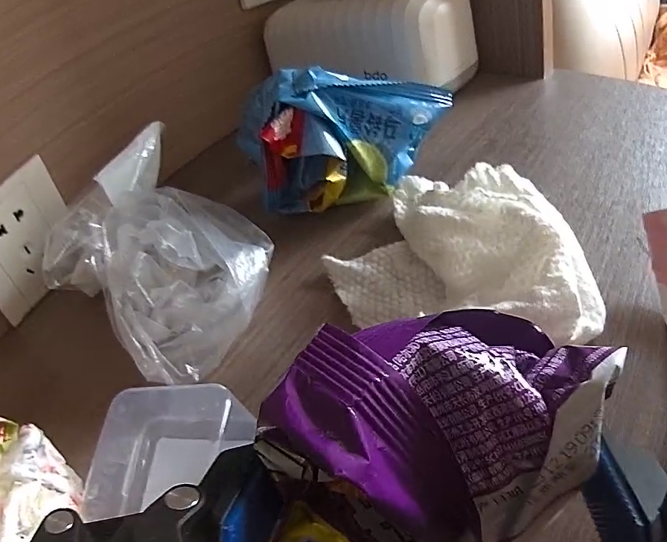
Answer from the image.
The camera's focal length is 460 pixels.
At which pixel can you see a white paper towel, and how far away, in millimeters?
(489, 238), 169 millimeters
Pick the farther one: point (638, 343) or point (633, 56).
point (633, 56)
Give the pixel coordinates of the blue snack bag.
(333, 134)
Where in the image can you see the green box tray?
not found
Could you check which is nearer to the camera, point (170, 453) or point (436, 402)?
point (436, 402)
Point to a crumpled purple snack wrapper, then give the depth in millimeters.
(422, 417), 81 millimeters
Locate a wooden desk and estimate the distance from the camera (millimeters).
(616, 149), 239 millimeters
